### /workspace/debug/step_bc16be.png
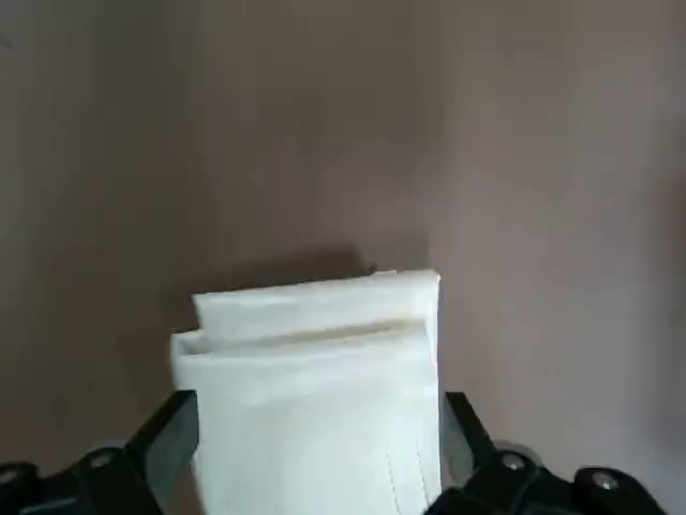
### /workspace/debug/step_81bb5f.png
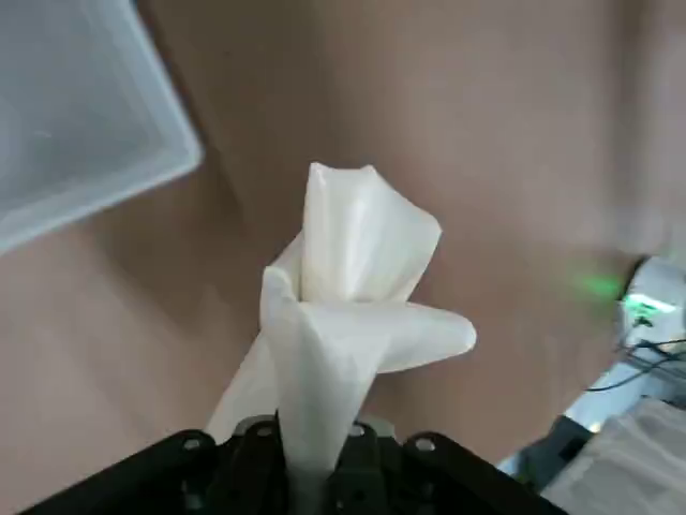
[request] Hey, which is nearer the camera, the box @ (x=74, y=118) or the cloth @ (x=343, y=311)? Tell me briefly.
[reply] That would be the cloth.
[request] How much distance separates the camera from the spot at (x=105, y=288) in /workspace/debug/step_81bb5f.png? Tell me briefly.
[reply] Approximately 0.395 m.
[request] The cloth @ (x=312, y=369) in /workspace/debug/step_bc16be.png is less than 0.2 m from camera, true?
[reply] No.
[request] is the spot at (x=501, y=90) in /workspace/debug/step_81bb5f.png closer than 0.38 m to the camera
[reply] No.
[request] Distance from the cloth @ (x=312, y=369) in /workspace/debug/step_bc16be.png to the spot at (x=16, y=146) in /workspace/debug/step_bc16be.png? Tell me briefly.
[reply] About 0.227 m.
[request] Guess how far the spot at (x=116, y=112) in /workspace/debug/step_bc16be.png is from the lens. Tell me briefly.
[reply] Around 0.263 m.
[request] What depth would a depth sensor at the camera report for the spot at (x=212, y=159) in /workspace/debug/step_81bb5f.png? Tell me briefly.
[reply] Looks like 0.411 m.
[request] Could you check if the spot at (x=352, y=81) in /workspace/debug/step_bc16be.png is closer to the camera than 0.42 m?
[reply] Yes.
